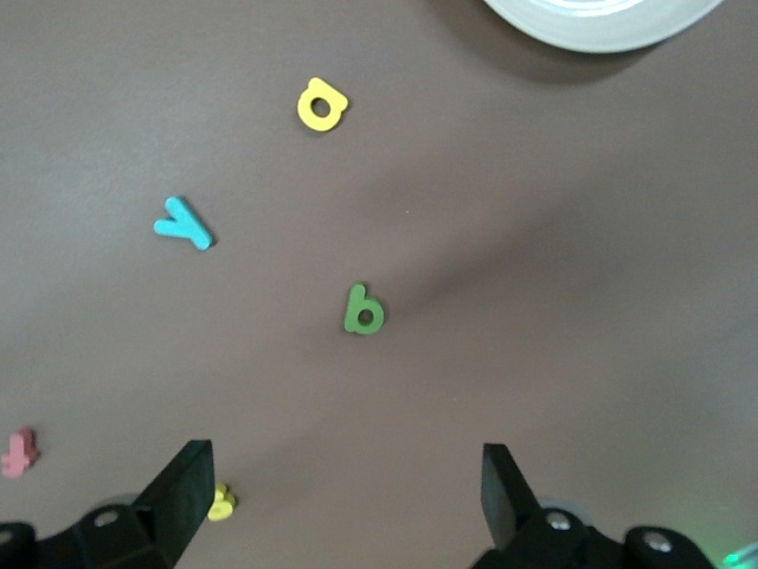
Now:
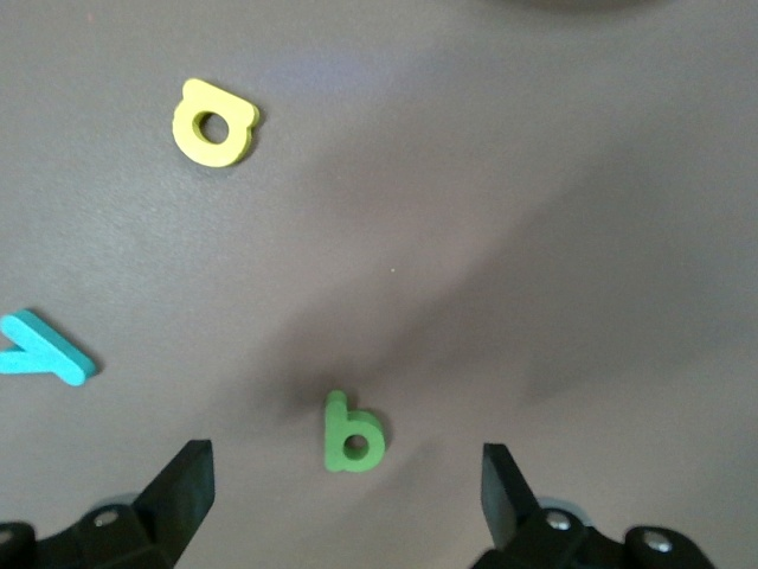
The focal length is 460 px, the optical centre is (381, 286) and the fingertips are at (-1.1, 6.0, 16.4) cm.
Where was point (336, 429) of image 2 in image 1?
[356, 304]
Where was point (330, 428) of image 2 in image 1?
[352, 303]
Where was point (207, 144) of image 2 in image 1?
[315, 116]
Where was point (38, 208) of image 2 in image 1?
[203, 136]
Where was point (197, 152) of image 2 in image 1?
[308, 120]
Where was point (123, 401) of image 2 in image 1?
[226, 265]
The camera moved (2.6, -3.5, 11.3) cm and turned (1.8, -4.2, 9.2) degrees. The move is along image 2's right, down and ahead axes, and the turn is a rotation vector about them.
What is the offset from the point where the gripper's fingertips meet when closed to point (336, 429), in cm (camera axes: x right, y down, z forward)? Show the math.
Same point in image 1: (356, 304)
Lens distortion: small
Corrected for the turn = (356, 304) rotated by (-1.8, 4.2, -9.2) degrees = (394, 319)
Parallax in y = 319 - 429 = -110 px
Pixels from centre = 319 - 286 = 33 px
Depth = (focal length * move down - pixels from centre * move ahead) / parallax = (460 * (-3.5) - 33 * 11.3) / (-110) = (-1610 - 372.9) / (-110) = -1982.9 / (-110) = 18.0 cm
Right of the camera = (x - centre x) * depth / focal length = (336 - 381) * 18.0 / 460 = -1.8 cm
Down from the camera = (y - centre y) * depth / focal length = (429 - 286) * 18.0 / 460 = 5.6 cm
Offset = (right, down, depth) - fingertips = (-1.8, 5.6, 18.0) - (-1.1, 6.0, 16.4) = (-0.7, -0.4, 1.6) cm
Is that point where the fingertips would close? no
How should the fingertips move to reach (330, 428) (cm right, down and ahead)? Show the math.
Same point in image 1: (352, 303)
Lens distortion: small
Corrected for the turn = (352, 303) rotated by (-1.8, 4.2, -9.2) degrees = (390, 319)
Parallax in y = 319 - 428 = -109 px
Pixels from centre = 319 - 286 = 33 px
Depth = (focal length * move down - pixels from centre * move ahead) / parallax = (460 * (-3.5) - 33 * 11.3) / (-109) = (-1610 - 372.9) / (-109) = -1982.9 / (-109) = 18.2 cm
Right of the camera = (x - centre x) * depth / focal length = (330 - 381) * 18.2 / 460 = -2.0 cm
Down from the camera = (y - centre y) * depth / focal length = (428 - 286) * 18.2 / 460 = 5.6 cm
Offset = (right, down, depth) - fingertips = (-2.0, 5.6, 18.2) - (-1.1, 6.0, 16.4) = (-0.9, -0.4, 1.8) cm
Is that point where the fingertips would close? no
